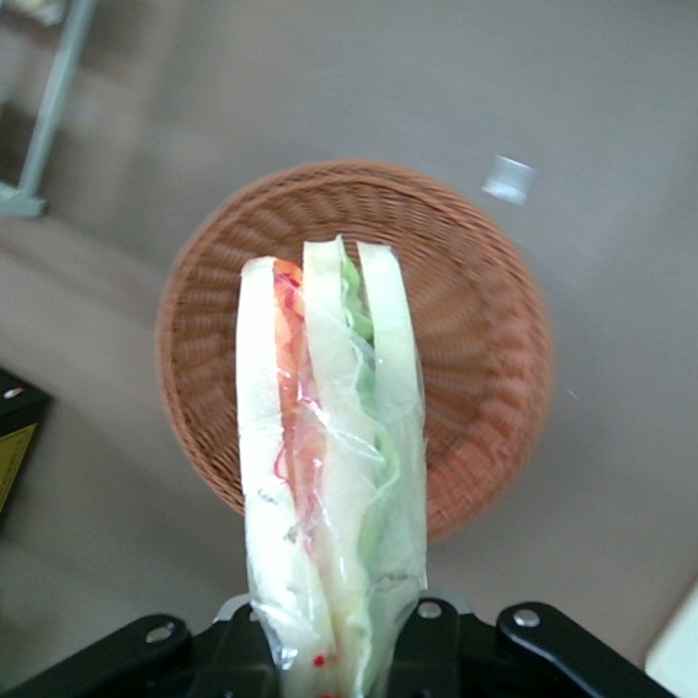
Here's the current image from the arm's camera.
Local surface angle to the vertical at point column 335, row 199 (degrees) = 30
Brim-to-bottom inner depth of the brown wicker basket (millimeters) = 46
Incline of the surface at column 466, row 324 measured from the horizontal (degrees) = 2
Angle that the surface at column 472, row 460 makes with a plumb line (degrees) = 32
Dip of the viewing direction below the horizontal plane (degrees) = 77
